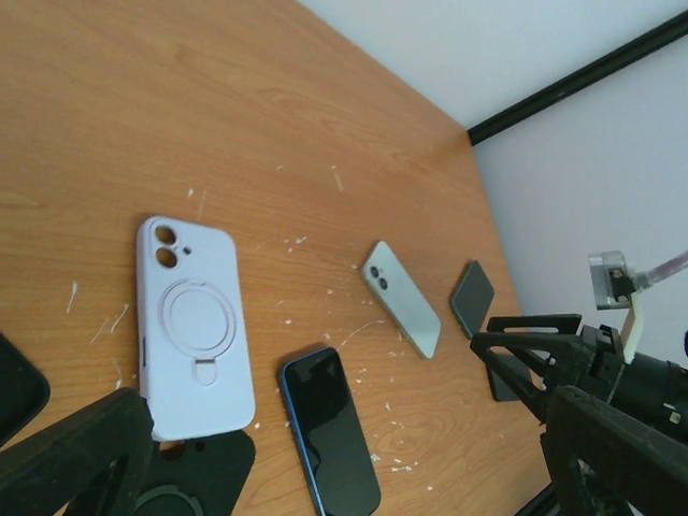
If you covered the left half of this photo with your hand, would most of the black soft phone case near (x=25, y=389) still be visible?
no
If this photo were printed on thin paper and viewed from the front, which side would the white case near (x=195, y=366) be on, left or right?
left
